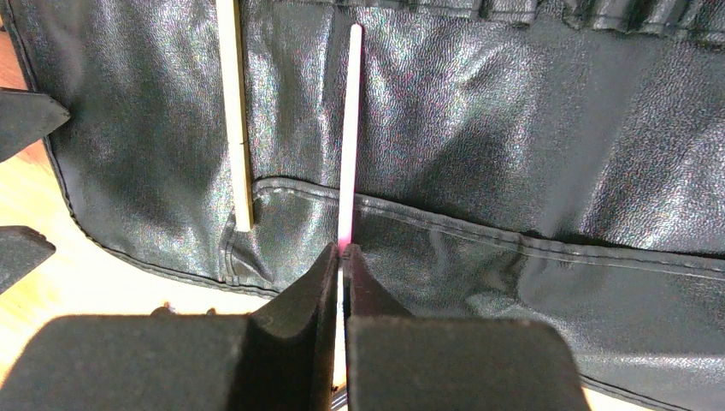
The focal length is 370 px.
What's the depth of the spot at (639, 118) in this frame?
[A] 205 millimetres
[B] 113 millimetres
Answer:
B
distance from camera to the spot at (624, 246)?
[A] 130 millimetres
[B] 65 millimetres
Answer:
A
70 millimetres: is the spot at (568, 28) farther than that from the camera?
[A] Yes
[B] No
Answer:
A
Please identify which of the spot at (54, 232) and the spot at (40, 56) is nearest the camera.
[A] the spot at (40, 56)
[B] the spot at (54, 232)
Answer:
A
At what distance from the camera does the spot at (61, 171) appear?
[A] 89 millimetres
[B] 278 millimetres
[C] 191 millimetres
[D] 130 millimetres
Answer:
C
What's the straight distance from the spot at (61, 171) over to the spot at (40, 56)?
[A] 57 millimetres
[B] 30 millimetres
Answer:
A
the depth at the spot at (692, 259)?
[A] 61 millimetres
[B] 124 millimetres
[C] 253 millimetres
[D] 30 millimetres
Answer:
B
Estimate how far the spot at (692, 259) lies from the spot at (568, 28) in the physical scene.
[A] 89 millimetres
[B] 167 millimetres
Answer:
A
